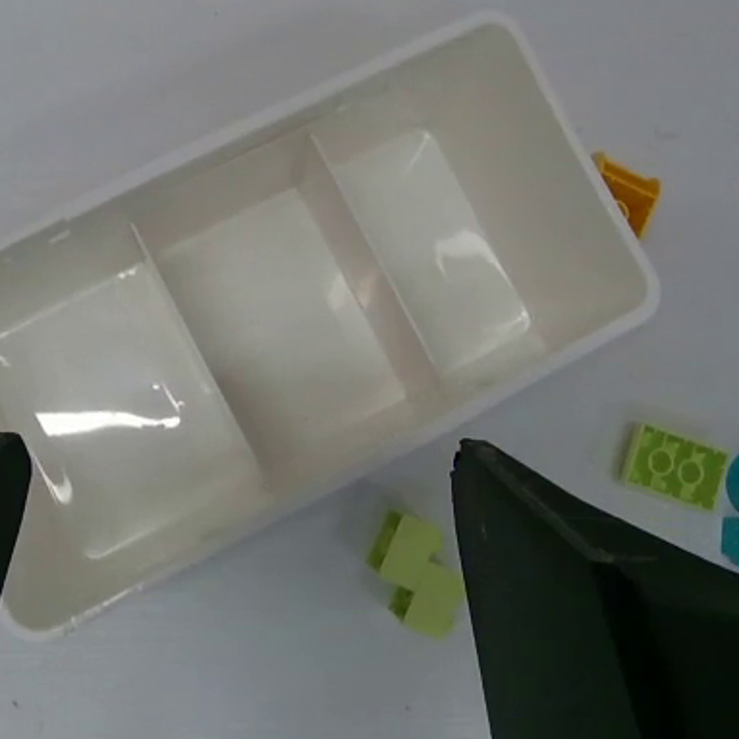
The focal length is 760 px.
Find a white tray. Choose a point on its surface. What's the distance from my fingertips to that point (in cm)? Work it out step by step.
Where the fingertips would meet: pixel (227, 455), depth ≈ 14.9 cm
White tray: pixel (294, 300), depth ≈ 38.2 cm
Ahead = object depth - fingertip depth = 38.2 - 14.9 = 23.3 cm
Right of the fingertips ≈ 2.4 cm
Down from the fingertips ≈ -5.2 cm
Total distance = sqrt(ahead^2 + right^2 + down^2) = sqrt(23.3^2 + 2.4^2 + (-5.2)^2) = 24.0 cm
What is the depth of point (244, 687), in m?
0.370
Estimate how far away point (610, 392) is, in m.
0.393
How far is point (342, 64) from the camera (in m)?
0.397
